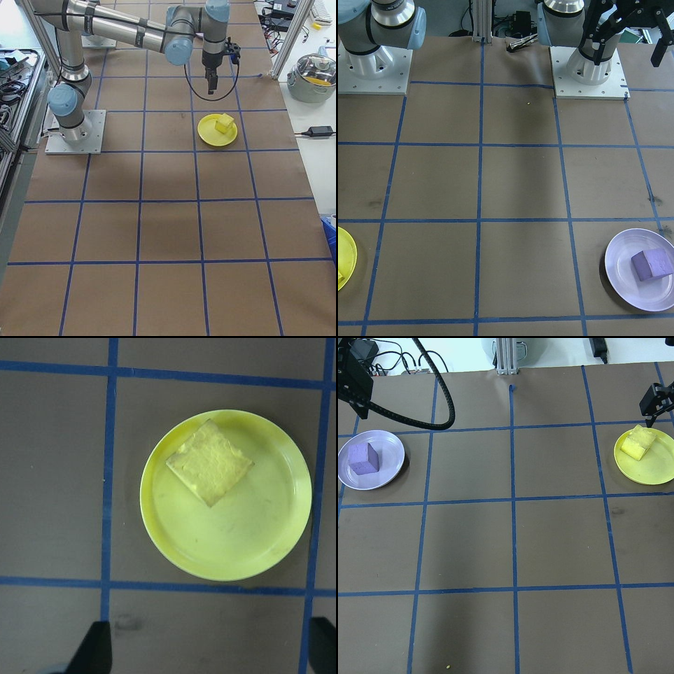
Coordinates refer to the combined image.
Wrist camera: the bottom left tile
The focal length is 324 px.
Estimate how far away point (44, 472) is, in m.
0.35
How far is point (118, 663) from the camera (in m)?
0.38
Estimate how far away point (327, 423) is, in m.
0.36
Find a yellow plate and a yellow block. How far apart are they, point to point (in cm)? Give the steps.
Yellow plate: pixel (251, 531), depth ≈ 36.2 cm
Yellow block: pixel (208, 462), depth ≈ 33.2 cm
Offset in the image plane ≈ 8.8 cm
Depth offset = 36.2 − 33.2 = 3.0 cm
Straight-line distance = √(offset in the image plane² + depth offset²) = √(8.8² + 3.0²) = 9.3 cm
